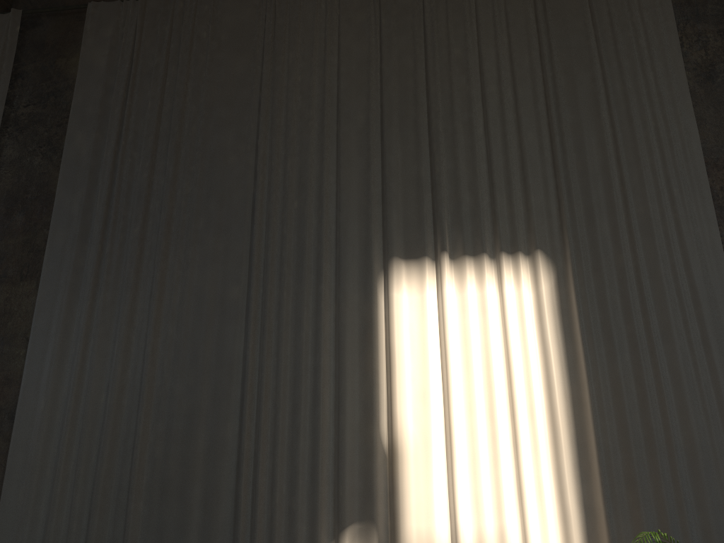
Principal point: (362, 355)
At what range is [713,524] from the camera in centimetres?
578

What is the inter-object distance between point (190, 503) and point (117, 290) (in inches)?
106

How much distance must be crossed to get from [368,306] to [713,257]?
3709mm

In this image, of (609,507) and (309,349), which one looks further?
(309,349)

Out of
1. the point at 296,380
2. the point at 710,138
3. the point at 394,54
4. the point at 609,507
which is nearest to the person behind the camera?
the point at 609,507

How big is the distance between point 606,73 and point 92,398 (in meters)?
7.00

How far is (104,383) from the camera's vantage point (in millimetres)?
6906

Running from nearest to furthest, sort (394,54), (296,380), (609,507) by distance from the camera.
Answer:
(609,507), (296,380), (394,54)

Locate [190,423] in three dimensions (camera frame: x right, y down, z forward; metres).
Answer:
(-1.82, 0.73, 6.60)

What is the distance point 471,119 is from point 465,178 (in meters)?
0.80

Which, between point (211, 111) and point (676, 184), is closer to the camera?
point (676, 184)

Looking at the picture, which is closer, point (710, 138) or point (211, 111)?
point (710, 138)

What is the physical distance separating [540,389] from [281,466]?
109 inches

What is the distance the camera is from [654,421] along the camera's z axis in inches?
240

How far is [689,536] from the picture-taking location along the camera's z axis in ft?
18.9

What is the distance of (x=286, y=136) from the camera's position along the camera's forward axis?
7.63m

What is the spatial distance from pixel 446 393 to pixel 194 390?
2.70 m

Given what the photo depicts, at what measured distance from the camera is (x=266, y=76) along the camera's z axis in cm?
791

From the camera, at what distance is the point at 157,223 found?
24.6 ft

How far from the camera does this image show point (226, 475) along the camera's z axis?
252 inches

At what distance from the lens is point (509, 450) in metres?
6.25

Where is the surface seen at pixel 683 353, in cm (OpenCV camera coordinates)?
(325, -2, 629)

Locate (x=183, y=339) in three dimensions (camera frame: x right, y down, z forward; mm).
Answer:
(-1988, -176, 6921)
